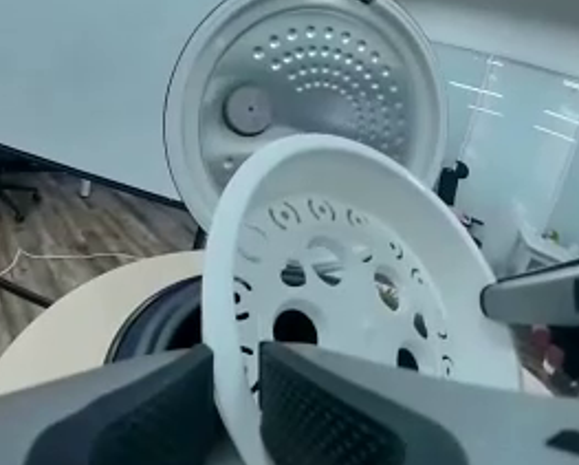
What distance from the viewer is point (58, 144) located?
637 millimetres

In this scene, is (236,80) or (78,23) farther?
(78,23)

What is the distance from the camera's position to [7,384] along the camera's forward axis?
0.921 ft

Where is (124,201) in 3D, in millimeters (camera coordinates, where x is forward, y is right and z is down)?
(2457, -1329, -228)

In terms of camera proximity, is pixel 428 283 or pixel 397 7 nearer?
pixel 428 283

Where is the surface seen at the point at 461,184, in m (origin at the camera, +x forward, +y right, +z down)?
(3.501, 1.888, -0.487)

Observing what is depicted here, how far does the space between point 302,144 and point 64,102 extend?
722 mm

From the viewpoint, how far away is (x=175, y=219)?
251.0 cm

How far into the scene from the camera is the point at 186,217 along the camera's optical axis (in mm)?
2630

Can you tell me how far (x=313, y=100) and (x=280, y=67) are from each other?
0.041 metres

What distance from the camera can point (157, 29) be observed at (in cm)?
56.0

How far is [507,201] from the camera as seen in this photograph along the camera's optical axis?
3266mm

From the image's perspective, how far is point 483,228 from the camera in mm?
3431

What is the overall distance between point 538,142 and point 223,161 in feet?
12.777

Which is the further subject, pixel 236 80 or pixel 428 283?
pixel 236 80

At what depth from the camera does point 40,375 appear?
31.3 centimetres

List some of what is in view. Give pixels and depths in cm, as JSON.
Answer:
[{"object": "tray", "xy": [344, 296], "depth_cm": 17.8}, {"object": "stand", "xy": [86, 14], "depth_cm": 52.9}]

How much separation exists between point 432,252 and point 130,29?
27.14 inches
